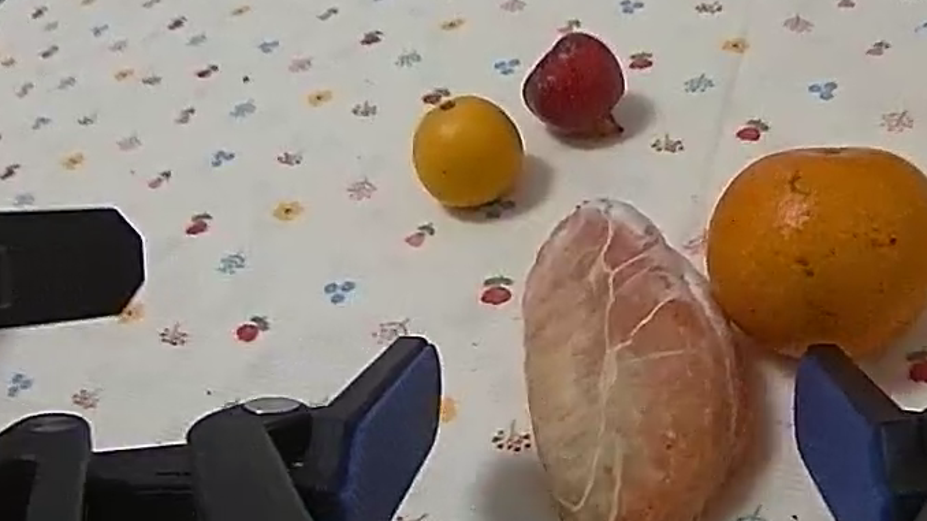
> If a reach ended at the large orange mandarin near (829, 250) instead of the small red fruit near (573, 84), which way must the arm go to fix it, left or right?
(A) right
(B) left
B
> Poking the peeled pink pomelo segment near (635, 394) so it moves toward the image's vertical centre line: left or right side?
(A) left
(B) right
B
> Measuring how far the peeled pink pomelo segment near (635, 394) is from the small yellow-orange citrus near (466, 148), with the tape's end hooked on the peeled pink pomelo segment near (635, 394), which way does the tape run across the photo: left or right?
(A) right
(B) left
B
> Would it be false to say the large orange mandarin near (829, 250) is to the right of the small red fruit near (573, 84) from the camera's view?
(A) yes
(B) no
B
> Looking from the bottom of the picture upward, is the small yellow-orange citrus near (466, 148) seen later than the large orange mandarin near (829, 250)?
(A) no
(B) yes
B
